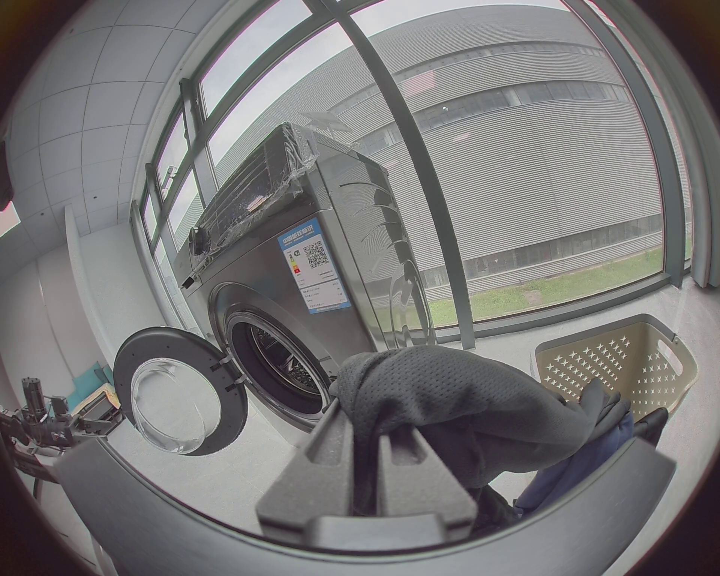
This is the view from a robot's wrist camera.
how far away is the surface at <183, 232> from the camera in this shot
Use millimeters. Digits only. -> 1587
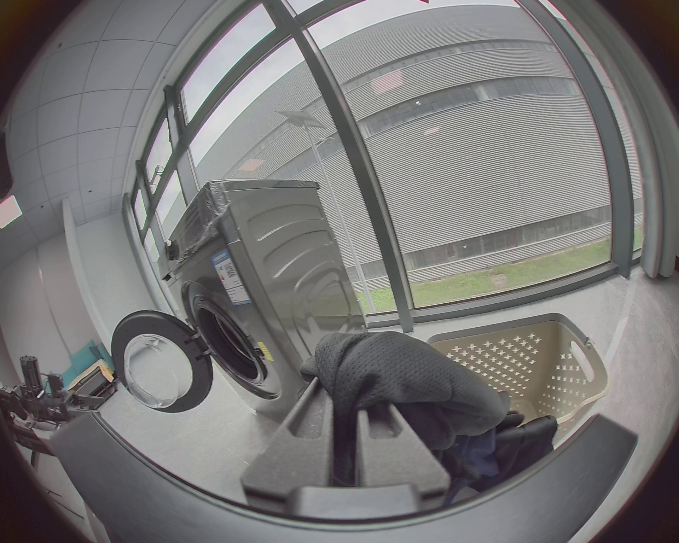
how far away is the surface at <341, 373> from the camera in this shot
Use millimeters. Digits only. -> 72
